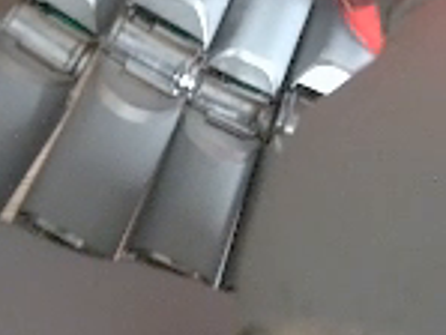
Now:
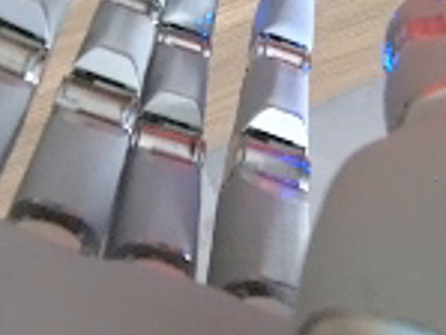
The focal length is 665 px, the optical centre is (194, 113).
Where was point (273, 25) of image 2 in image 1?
moved
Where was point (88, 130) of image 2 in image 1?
moved
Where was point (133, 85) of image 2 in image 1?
moved
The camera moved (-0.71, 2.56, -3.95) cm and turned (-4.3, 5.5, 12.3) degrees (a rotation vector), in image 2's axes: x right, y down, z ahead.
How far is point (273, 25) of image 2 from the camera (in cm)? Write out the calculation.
Same point in image 1: it moved, so can't triangulate
Estimated depth ≈ 14.5 cm
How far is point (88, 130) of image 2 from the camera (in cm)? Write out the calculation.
Same point in image 1: it moved, so can't triangulate
Estimated depth ≈ 11.4 cm
